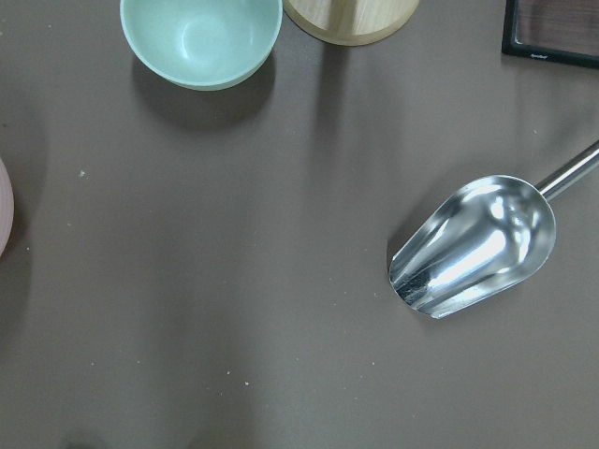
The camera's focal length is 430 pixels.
how far is it the surface at (518, 150) to the surface at (157, 402)
Use centimetres. Reply in plain English. Just about 41.3 cm.
Taking 30 cm as the threshold, is the surface at (157, 402) beyond it from the camera? Answer yes or no. yes
What distance separates the surface at (195, 237) from the camera? Use centimetres. Reply in plain English. About 40.1 cm from the camera.
What is the depth value of the surface at (518, 150)? Use centimetres. Reply in plain English. It's 42.0 cm away.
I want to know how far the surface at (271, 379) is from the camera. Use centimetres. Reply in plain English. It's 39.5 cm away.
In the actual world, the surface at (387, 217) is how far from the surface at (148, 390)? Use centimetres. Reply in plain English. That's roughly 27.0 cm.
What's the distance from my viewpoint to the surface at (148, 390)? Use centimetres. Reply in plain English. Roughly 39.0 cm.
Need depth of the surface at (397, 71) from the camera. Use centimetres. Reply in plain English. It's about 42.0 cm away.
